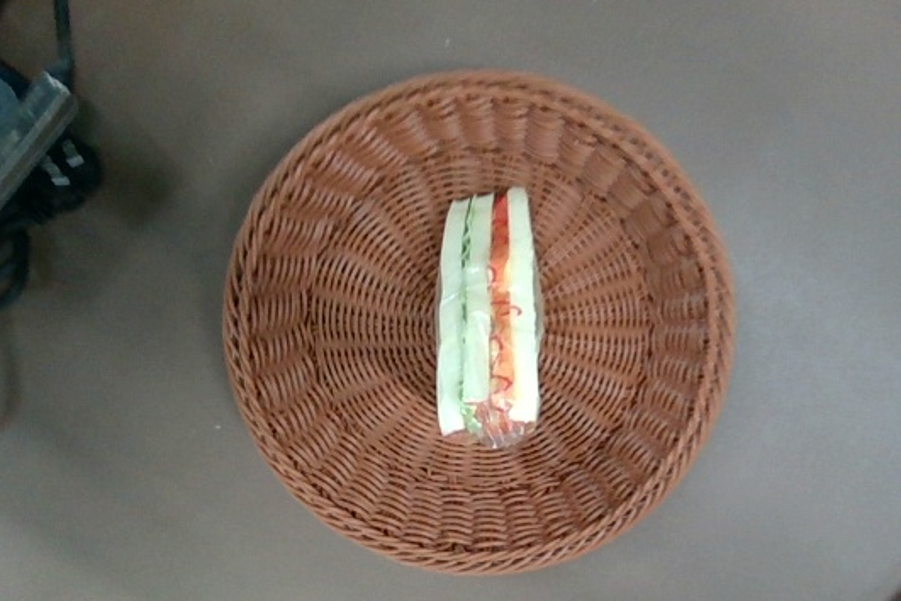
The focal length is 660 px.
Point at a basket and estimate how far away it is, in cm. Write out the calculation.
Position in the image: (330, 459)
Edges: (223, 322), (733, 322)
Span in the image = 733 − 223 = 510 px
Actual span ≈ 29.4 cm
Depth = focal length × actual span ÷ span in the image = 660 × 29.4 ÷ 510 = 38.0 cm
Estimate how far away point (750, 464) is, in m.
0.453
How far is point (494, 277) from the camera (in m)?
0.346
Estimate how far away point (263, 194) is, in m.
0.362
